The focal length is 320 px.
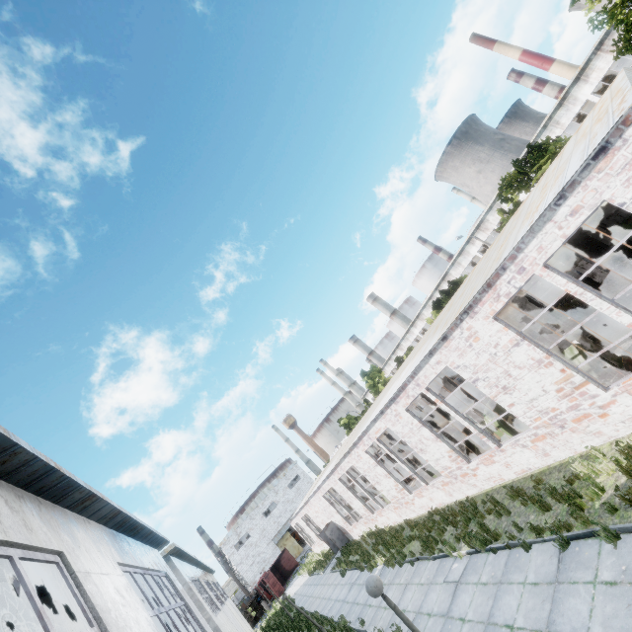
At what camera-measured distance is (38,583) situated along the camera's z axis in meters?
6.10

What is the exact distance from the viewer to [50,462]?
441cm

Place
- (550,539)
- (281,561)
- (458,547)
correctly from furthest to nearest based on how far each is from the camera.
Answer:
1. (281,561)
2. (458,547)
3. (550,539)

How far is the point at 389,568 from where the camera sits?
51.7 ft

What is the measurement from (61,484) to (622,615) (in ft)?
30.8

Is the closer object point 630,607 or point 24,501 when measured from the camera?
point 24,501

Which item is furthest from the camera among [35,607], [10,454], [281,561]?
[281,561]

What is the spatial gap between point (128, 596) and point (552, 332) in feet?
43.8

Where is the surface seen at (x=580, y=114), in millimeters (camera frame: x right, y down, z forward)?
(35240, -26940, 42156)

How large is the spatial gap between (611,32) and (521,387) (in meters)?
35.3

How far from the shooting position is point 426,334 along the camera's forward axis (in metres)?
17.3

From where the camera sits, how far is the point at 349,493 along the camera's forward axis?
22.6 metres

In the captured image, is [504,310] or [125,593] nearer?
[125,593]

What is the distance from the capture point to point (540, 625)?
6492mm

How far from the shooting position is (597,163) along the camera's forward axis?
19.8 feet

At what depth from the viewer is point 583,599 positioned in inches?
240

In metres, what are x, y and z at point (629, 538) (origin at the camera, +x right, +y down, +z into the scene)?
(6.10, 4.34, 6.15)

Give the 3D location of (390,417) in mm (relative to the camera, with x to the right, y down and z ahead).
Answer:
(3454, 4690, 14641)

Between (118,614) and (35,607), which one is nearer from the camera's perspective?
(35,607)

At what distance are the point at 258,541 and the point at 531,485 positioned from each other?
190 ft

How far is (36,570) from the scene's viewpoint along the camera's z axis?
6109 mm

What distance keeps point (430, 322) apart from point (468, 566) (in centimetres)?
2331

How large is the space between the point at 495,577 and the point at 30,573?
10.9m
